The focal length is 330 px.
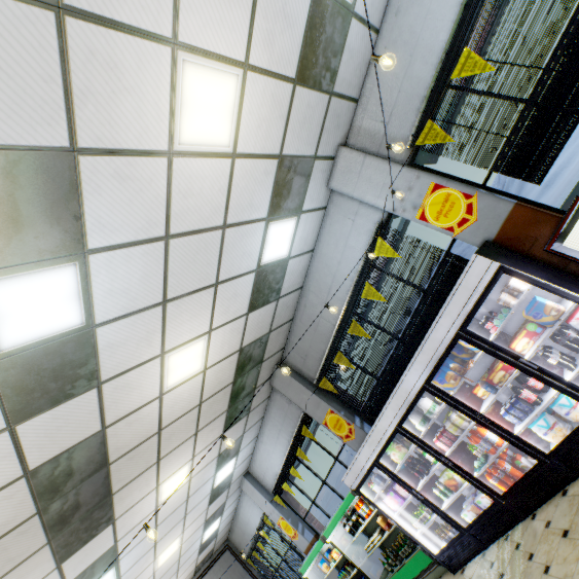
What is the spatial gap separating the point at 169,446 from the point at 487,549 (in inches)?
216

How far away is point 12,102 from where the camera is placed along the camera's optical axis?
7.20 feet

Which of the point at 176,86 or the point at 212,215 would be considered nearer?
the point at 176,86

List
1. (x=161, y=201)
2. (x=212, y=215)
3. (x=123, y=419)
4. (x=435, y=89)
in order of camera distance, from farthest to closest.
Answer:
1. (x=435, y=89)
2. (x=123, y=419)
3. (x=212, y=215)
4. (x=161, y=201)

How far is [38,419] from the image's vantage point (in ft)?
11.3

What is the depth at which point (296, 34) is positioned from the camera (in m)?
3.87

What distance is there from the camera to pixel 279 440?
9.32 m

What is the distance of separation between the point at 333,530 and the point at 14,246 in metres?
8.75

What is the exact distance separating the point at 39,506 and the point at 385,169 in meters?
6.79

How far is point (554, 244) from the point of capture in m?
3.81

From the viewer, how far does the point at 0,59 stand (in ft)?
6.76

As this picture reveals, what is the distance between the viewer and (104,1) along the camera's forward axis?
235 cm

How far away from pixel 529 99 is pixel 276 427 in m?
8.68

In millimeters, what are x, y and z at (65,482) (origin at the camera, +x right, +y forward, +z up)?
(-3010, 4206, -2596)

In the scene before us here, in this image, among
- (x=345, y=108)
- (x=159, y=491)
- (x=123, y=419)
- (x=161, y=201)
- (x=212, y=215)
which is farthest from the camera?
(x=159, y=491)

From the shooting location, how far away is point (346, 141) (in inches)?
229

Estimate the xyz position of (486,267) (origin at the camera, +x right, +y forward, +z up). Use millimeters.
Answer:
(2358, 4037, 248)

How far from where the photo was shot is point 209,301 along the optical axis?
4.86 m

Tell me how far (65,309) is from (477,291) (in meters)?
4.63

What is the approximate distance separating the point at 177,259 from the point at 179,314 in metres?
0.87

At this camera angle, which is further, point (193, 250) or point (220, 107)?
point (193, 250)

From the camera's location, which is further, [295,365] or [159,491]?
[295,365]

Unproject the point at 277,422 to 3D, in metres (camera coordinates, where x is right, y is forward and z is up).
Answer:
(-0.37, 9.13, -3.76)
